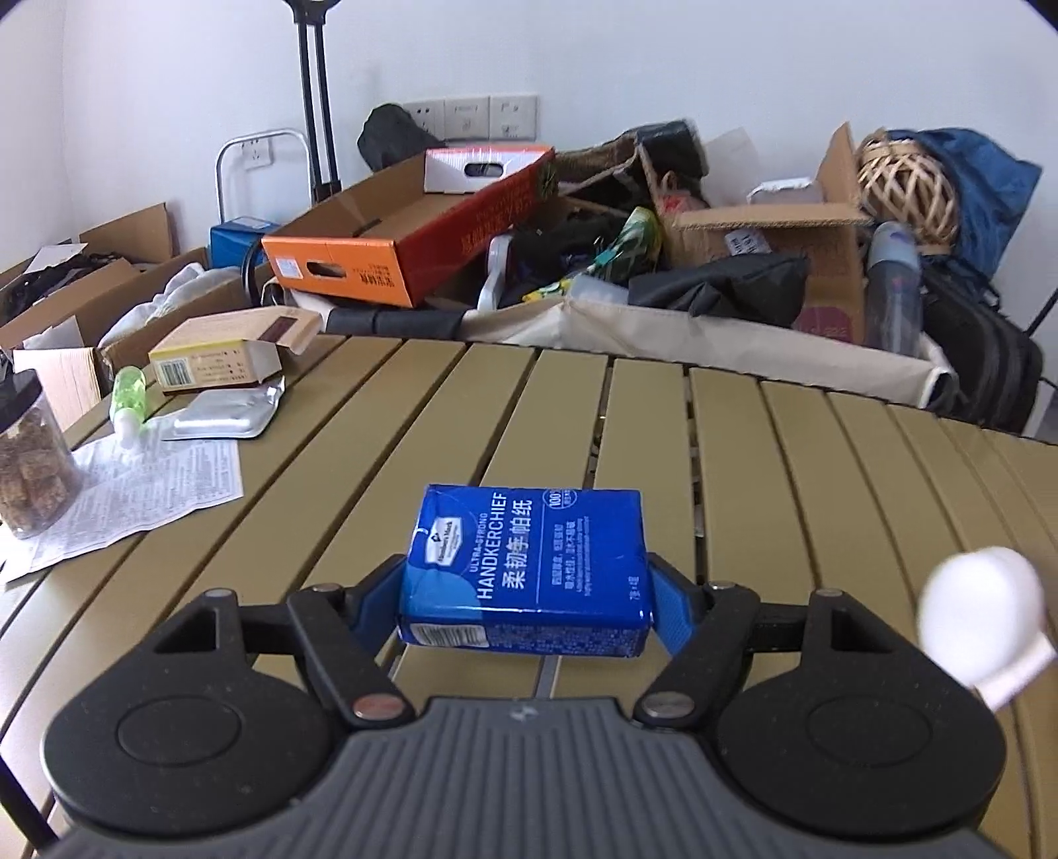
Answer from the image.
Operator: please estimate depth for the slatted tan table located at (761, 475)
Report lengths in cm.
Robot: 27.0 cm
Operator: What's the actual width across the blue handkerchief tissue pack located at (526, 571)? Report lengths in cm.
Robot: 6.9 cm
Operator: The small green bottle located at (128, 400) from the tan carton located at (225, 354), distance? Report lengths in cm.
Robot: 9.7 cm
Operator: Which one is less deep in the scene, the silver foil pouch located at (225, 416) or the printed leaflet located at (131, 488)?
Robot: The printed leaflet
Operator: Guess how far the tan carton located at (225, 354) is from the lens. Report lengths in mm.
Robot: 342 mm
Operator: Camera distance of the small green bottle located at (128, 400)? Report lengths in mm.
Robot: 307 mm
